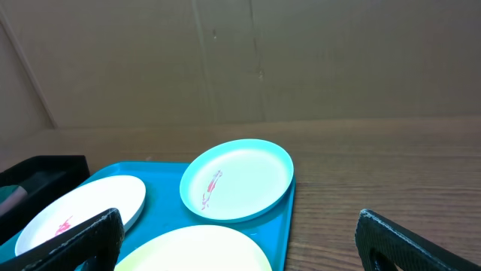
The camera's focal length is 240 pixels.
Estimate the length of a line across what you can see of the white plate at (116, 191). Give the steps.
True size ≈ 18.4 cm
Opposite edges: (28, 224), (144, 197)
Size in the image = sqrt((144 - 28)^2 + (224 - 197)^2) = 119 px
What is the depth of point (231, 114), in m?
0.677
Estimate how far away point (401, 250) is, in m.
0.070
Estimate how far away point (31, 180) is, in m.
0.561
